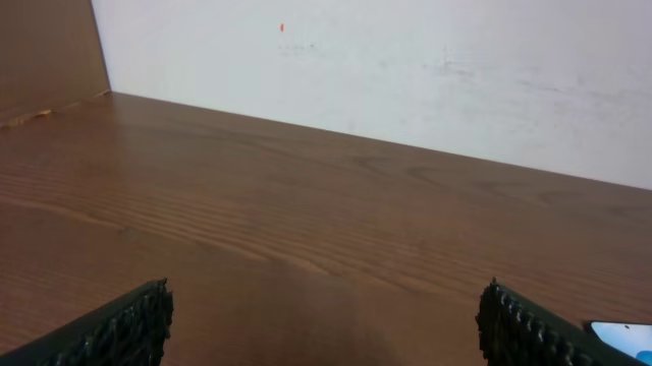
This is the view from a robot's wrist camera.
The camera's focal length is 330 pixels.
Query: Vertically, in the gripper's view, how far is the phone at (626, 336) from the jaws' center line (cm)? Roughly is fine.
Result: down by 18 centimetres
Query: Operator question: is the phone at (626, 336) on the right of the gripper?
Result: yes
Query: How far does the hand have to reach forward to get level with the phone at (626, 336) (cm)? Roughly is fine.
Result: 13 centimetres
